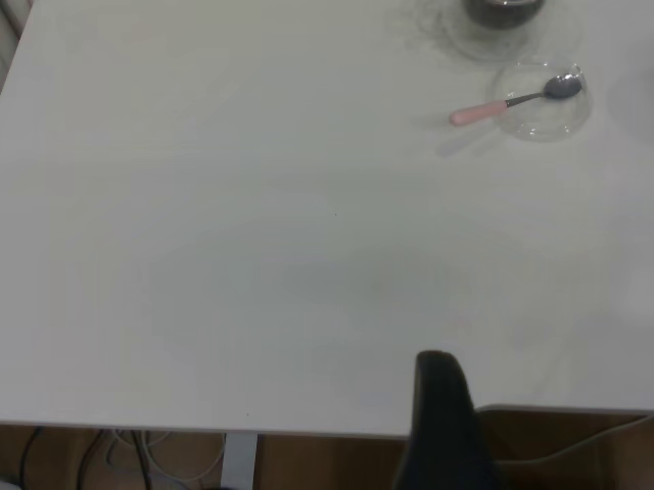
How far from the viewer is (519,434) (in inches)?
51.72

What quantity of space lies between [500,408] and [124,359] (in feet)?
0.946

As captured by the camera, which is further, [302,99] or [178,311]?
[302,99]

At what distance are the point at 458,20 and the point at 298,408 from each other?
1.308 ft

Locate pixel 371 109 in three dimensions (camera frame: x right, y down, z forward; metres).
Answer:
(0.034, -0.131, 0.575)

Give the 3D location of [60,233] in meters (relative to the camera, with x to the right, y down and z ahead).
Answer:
(-0.233, -0.016, 0.538)

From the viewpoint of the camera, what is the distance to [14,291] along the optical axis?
0.517 meters

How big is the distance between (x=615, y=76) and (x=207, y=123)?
374 mm

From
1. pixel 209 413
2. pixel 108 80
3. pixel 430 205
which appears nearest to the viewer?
pixel 209 413

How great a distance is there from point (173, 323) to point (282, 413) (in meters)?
0.115

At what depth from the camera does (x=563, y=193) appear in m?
0.529

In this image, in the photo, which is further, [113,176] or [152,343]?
[113,176]

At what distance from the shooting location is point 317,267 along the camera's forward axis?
51.3 centimetres

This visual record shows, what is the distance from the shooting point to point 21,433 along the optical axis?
1457 millimetres

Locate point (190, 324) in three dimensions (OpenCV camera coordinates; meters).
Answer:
(-0.114, 0.057, 0.499)

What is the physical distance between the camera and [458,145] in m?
0.554

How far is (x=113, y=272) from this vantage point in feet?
1.708

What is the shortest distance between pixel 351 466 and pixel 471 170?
0.922 metres

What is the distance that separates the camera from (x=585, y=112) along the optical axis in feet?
1.835

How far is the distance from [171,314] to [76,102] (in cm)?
24.0

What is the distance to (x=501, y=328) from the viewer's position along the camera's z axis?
48.5cm

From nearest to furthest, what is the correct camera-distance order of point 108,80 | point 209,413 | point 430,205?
point 209,413 → point 430,205 → point 108,80

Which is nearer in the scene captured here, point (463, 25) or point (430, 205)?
point (430, 205)
